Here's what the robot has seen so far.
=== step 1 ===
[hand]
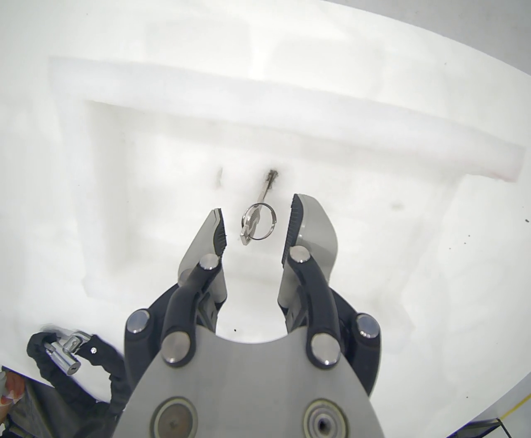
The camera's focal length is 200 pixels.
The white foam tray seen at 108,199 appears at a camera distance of seventeen centimetres.
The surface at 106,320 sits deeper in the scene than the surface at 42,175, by seven centimetres.
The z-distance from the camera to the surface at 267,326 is twenty-two centimetres.
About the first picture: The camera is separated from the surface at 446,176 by thirteen centimetres.
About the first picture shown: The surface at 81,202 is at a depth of seventeen centimetres.
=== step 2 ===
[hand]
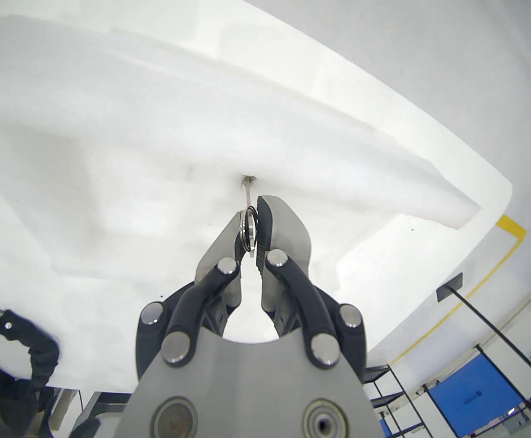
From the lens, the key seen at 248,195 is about seventeen centimetres away.
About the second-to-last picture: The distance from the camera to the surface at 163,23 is twelve centimetres.
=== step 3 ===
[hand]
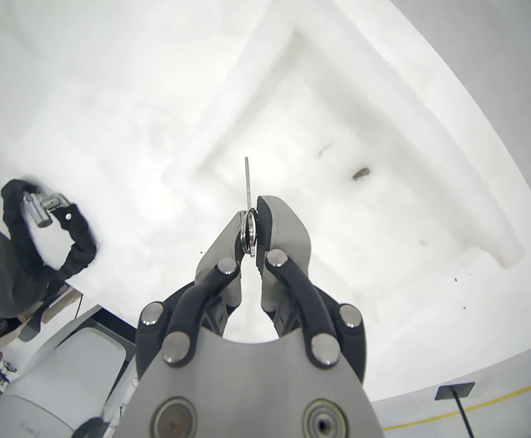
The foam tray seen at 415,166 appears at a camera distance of fifteen centimetres.
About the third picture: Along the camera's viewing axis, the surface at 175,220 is twenty-five centimetres out.
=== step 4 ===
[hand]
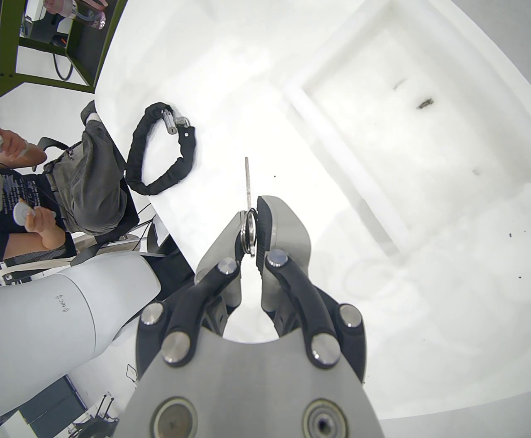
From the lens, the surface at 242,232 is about ten centimetres away.
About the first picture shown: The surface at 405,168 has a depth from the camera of thirteen centimetres.
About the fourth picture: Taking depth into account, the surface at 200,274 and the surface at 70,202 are one hundred five centimetres apart.
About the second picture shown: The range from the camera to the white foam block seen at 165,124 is fourteen centimetres.
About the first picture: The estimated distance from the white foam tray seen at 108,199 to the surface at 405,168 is twenty-four centimetres.
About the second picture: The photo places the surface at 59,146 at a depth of fourteen centimetres.
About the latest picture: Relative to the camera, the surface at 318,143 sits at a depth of twenty-eight centimetres.
